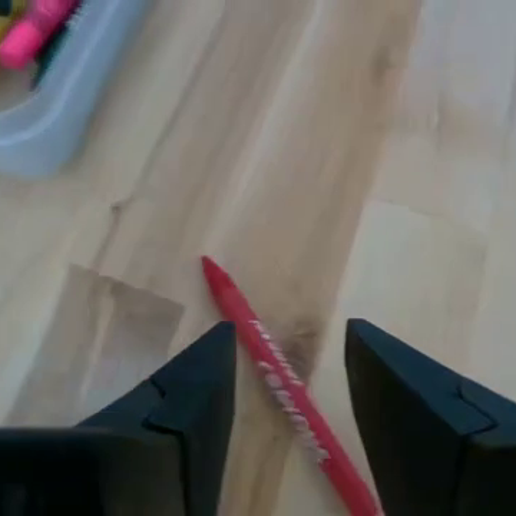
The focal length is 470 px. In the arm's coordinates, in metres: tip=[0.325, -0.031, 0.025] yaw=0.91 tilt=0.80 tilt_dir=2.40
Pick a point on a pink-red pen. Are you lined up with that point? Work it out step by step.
Pink-red pen: pixel (274, 363)
Where the gripper would land, going straight down: (276, 373)
Offset right in the image ~ -0.001 m
Offset up in the image ~ 0.003 m
Image right, in the arm's axes = (cos(yaw), sin(yaw)) = (cos(0.91), sin(0.91)) = (0.614, 0.790)
Image up, in the arm's axes = (-sin(yaw), cos(yaw)) = (-0.790, 0.614)
Move = offset right * image right + offset up * image up = -0.001 * (0.614, 0.790) + 0.003 * (-0.790, 0.614) = (-0.003, 0.001) m
Goal = tip + move = (0.325, -0.031) + (-0.003, 0.001) = (0.322, -0.030) m
Distance to move = sqrt((-0.003)**2 + 0.001**2) = 0.003 m
Lined up (within 0.02 m)? 0.003 < 0.02, so yes
